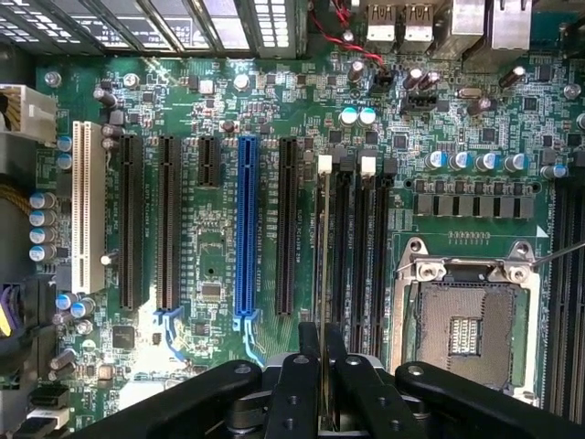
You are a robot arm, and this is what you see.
From where the picture was taken, the bare CPU socket seen at (465,319) is about 7.4 inches away.
Relative to the camera, pixel (312,132) sits at a depth of 7.4 inches.
Of pixel (236,392) and pixel (261,47), the camera is farther from pixel (261,47).
The estimated depth of pixel (163,299) from the camera is 7.2 inches.
In this image, the depth of pixel (512,68) is roughly 7.2 inches.
Subtracting the depth of pixel (183,24) from that of pixel (120,292) gives 1.0 inches.
